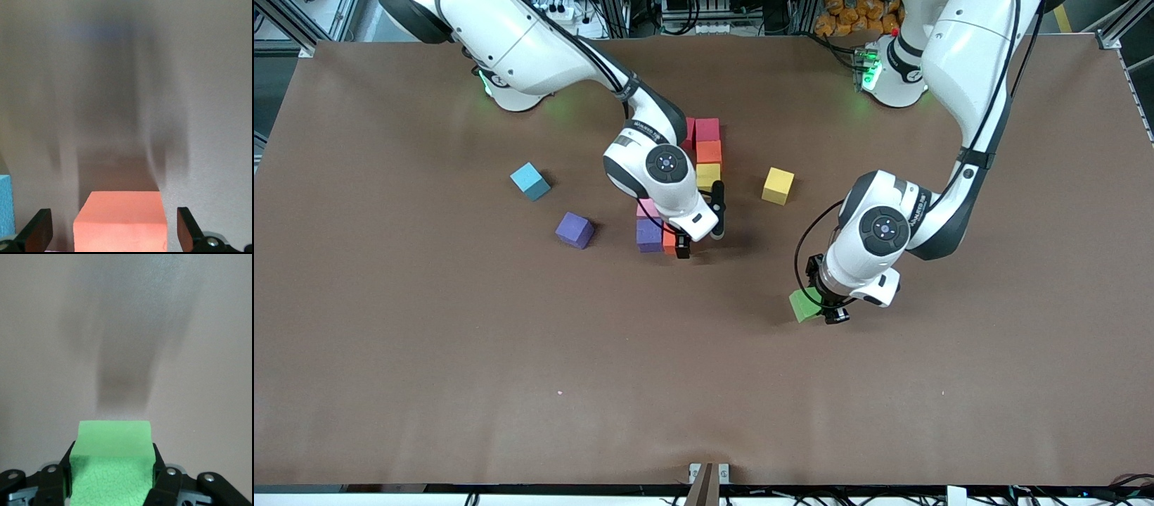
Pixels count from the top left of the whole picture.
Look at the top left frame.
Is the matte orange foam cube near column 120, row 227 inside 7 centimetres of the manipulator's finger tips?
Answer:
Yes
